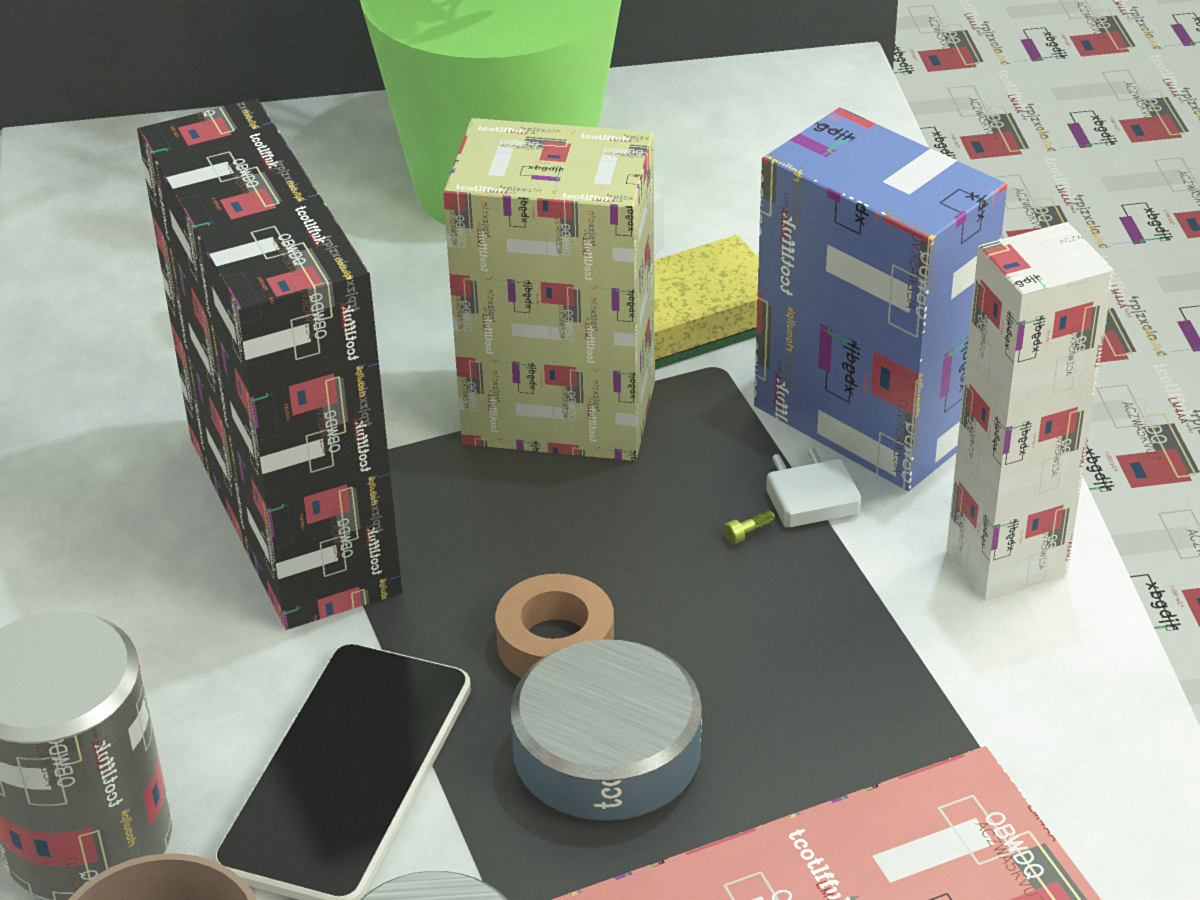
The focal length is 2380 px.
Query: I need the actual distance from the spot at x=186, y=410 to the spot at x=657, y=302, not the on-screen one. Report lengths in cm. Digits only.
Result: 25.9
Query: depth of the can at x=75, y=754
Report lengths in cm. Digits only.
Result: 95.8
Query: Estimate how far from the lens the plug at x=812, y=491 is. Report lengths in cm. Digits only.
Result: 119.0
